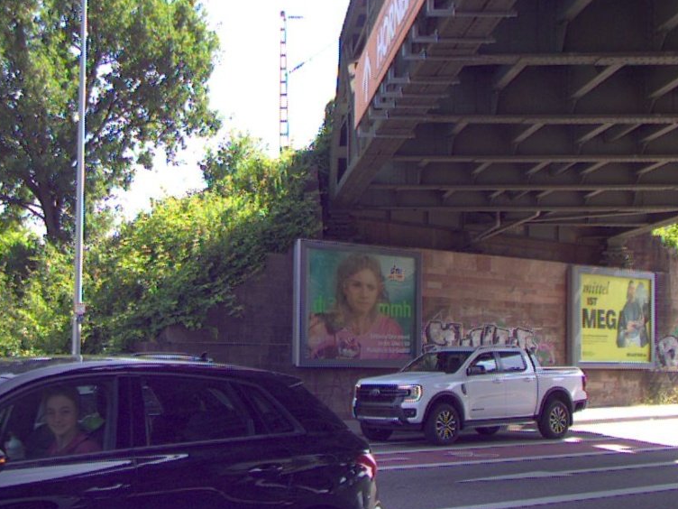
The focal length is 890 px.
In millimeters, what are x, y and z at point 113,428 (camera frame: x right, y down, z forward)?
(-1022, 756, 3899)

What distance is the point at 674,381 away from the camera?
30.8 m

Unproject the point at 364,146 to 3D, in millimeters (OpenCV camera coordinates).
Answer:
(397, -1909, 17073)

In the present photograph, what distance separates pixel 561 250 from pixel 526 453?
1735cm

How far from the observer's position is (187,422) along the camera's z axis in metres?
4.58

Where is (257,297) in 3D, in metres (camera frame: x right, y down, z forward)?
(-1.85, 0.92, 20.02)

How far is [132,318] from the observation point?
19.1 metres

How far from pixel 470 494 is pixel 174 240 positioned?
12.4 metres

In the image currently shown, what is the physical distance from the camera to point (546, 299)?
27.0 m

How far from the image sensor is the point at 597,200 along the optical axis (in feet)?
79.2

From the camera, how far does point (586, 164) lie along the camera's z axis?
837 inches

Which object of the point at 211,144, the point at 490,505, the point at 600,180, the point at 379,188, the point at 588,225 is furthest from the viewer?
the point at 588,225

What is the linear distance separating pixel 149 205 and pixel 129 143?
8923 mm

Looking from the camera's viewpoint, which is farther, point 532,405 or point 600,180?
point 600,180

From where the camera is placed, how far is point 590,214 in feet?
89.2

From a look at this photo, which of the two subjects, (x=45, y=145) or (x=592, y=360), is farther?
(x=45, y=145)

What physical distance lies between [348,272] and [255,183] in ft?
11.0

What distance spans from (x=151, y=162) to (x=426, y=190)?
48.5 ft

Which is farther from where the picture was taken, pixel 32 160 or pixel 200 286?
pixel 32 160

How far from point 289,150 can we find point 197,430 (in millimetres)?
19351

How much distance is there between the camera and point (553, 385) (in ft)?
63.5

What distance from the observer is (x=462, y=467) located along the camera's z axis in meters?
11.8

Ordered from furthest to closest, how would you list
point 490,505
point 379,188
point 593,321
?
point 593,321
point 379,188
point 490,505
